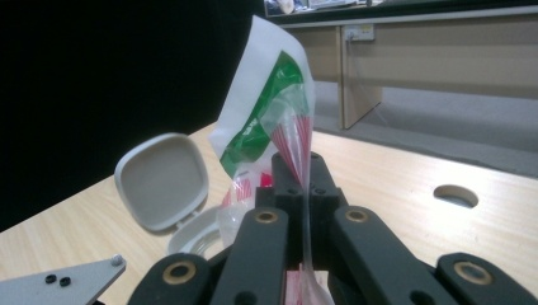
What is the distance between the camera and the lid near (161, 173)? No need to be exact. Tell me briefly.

23 cm or so.

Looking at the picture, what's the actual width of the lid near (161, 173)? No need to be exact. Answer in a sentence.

I'd estimate 7 cm.

